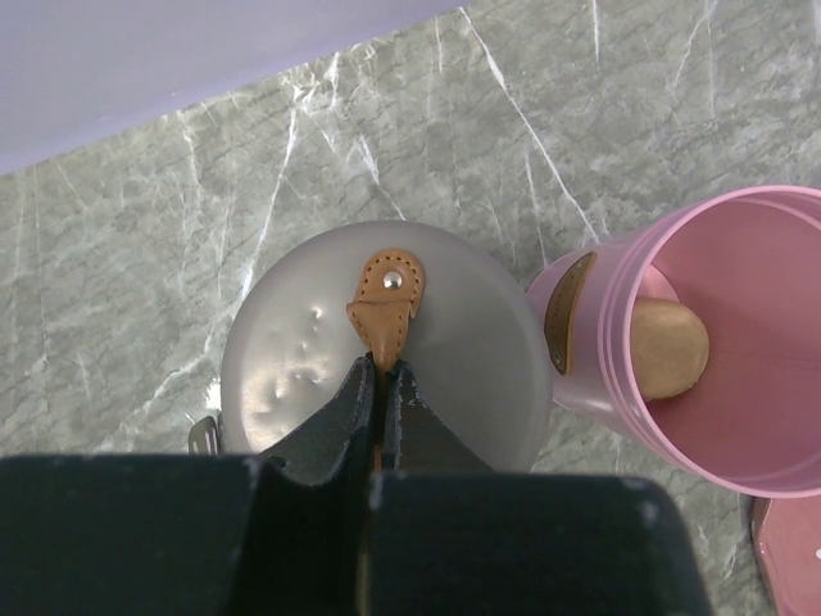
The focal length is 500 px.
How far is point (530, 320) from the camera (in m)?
0.158
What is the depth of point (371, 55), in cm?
32.0
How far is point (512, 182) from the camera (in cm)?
32.0
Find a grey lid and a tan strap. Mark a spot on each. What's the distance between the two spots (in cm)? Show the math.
Grey lid: pixel (477, 349), depth ≈ 15.5 cm
Tan strap: pixel (382, 307), depth ≈ 14.5 cm
Difference across the image ≈ 3.1 cm
Depth difference = 15.5 - 14.5 = 1.0 cm
Straight-line distance = √(difference across the image² + depth difference²) = √(3.1² + 1.0²) = 3.3 cm
